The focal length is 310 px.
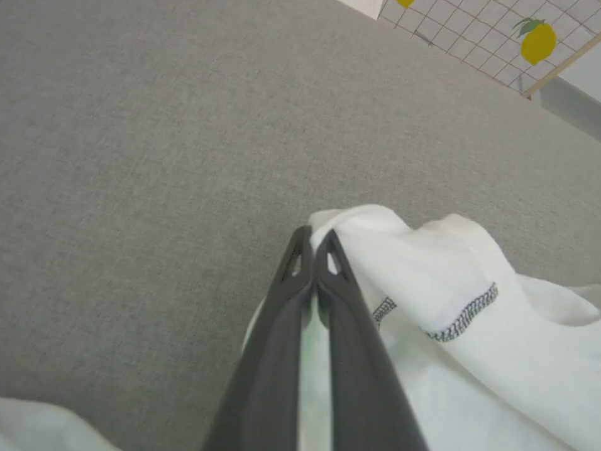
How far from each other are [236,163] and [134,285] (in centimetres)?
8.8

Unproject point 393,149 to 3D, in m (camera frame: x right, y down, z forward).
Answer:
(0.068, -0.056, 0.221)

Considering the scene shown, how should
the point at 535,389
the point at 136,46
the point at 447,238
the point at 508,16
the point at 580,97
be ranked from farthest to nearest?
1. the point at 580,97
2. the point at 508,16
3. the point at 136,46
4. the point at 535,389
5. the point at 447,238

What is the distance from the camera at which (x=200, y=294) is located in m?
0.162

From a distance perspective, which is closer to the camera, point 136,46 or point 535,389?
point 535,389

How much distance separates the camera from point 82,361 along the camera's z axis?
14.3 cm

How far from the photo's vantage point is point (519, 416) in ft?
0.561

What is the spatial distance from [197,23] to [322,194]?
0.160 meters

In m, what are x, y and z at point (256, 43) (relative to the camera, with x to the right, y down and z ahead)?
(-0.033, -0.137, 0.224)

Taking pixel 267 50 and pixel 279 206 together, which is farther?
pixel 267 50

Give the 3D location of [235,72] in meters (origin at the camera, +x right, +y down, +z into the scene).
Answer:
(-0.045, -0.107, 0.210)

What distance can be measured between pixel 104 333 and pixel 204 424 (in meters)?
0.065

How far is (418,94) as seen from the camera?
0.250 meters

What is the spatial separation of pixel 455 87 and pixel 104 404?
1.113ft

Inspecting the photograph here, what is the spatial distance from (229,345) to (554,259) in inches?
9.72

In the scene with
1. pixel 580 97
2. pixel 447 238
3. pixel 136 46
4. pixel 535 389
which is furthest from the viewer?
pixel 580 97

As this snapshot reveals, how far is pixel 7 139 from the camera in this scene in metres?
0.167

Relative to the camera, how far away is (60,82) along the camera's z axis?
0.601 feet

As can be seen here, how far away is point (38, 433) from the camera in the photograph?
0.122m

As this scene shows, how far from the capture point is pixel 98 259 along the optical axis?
15.7cm

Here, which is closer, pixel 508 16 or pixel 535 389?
pixel 535 389

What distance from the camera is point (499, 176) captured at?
24.3 cm

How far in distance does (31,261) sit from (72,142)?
7.0 cm
